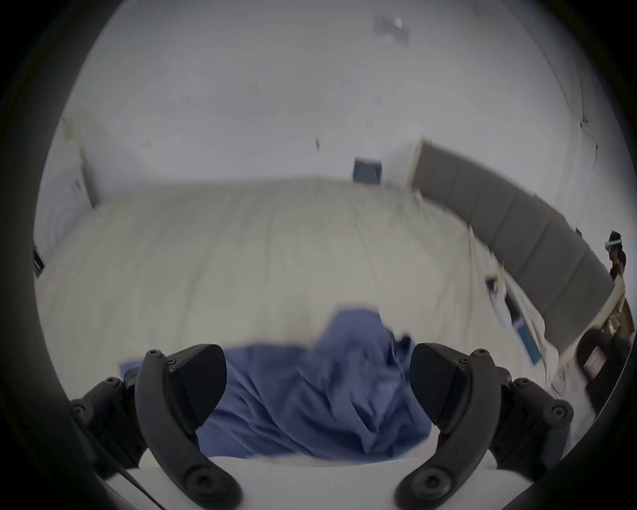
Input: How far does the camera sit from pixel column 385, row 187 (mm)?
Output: 1074 mm
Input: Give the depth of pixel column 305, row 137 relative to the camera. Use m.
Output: 0.847 m
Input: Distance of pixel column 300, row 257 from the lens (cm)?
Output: 49.9 cm
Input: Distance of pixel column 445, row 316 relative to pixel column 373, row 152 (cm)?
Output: 92.9 cm
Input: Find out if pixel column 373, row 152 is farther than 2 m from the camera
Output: no
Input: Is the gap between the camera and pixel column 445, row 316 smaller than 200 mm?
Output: no
